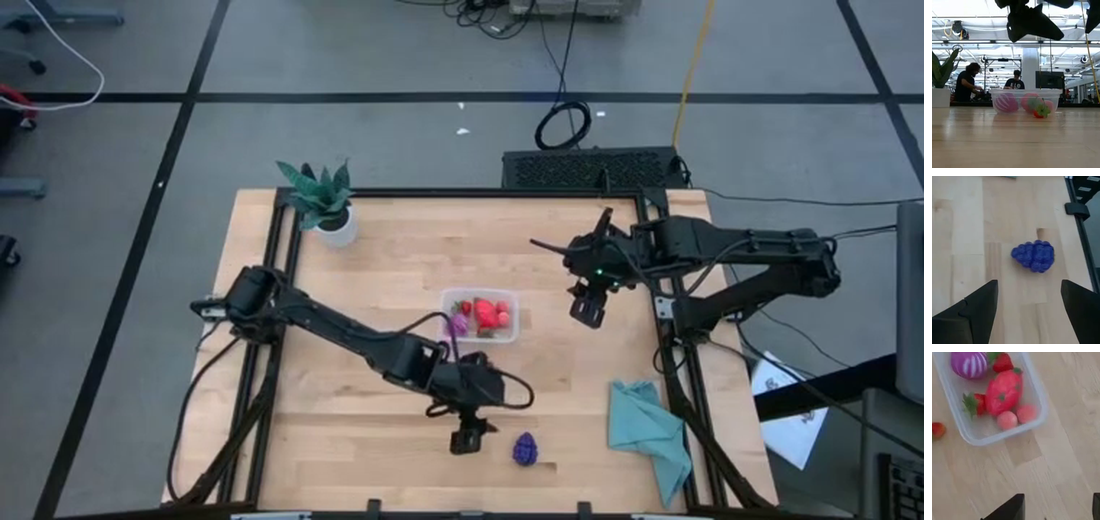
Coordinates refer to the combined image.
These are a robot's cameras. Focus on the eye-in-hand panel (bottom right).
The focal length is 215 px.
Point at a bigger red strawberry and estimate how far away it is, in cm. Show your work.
Location: (1003, 390)
Endpoints: (987, 409), (1020, 375)
Span in the image = √((1020 − 987)² + (409 − 375)²) = 47 px
True span ≈ 6.6 cm
Depth = focal length × true span / span in the image = 215 × 6.6 / 47 = 30.2 cm
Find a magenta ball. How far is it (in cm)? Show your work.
Location: (968, 360)
Endpoints: (950, 362), (987, 362)
Span in the image = 987 − 950 = 37 px
True span ≈ 5.1 cm
Depth = focal length × true span / span in the image = 215 × 5.1 / 37 = 29.6 cm
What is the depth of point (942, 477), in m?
0.326
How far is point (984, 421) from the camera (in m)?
0.335
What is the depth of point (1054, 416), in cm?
34.1
